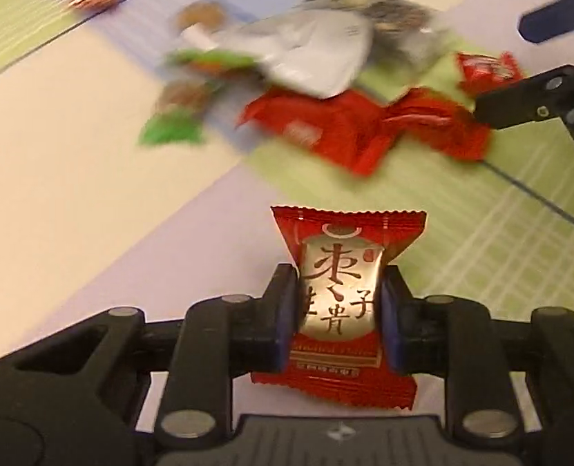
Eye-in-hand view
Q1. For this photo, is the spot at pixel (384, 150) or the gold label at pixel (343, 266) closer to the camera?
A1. The closer one is the gold label at pixel (343, 266).

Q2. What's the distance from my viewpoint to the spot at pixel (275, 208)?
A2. Estimated at 0.17 m.

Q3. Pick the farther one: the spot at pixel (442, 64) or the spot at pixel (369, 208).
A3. The spot at pixel (442, 64).

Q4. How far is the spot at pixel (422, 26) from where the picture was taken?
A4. 0.24 m, roughly.

